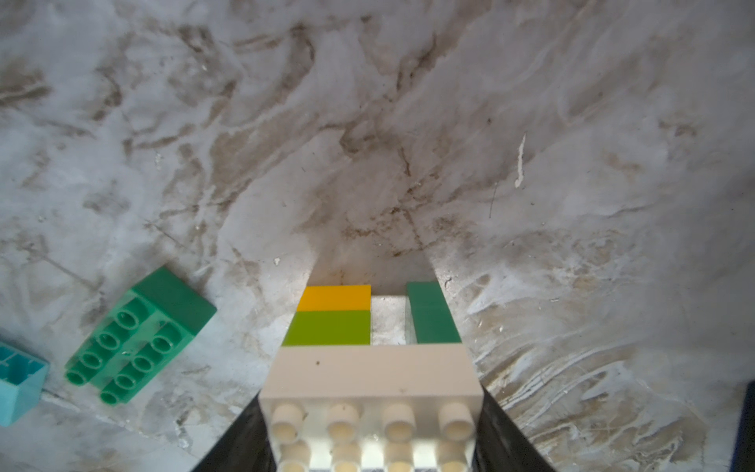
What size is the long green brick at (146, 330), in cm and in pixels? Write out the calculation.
Real size: about 6.7 cm
Edges: (98, 388), (185, 284)
Size in the image = sqrt((185 - 98)^2 + (388 - 284)^2) = 136 px
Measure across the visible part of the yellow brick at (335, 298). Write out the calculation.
Real size: about 3.0 cm
Edges: (301, 299), (370, 297)
Size in the image = sqrt((370 - 301)^2 + (299 - 297)^2) = 69 px
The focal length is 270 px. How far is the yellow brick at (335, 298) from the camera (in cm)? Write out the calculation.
Distance from the camera = focal length * real size / size in the image = 270 * 3.0 / 69 = 11.7 cm
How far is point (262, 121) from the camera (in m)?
0.100
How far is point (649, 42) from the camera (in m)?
0.090
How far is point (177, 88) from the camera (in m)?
0.097
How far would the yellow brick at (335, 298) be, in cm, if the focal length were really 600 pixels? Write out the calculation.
Distance from the camera = focal length * real size / size in the image = 600 * 3.0 / 69 = 26.1 cm
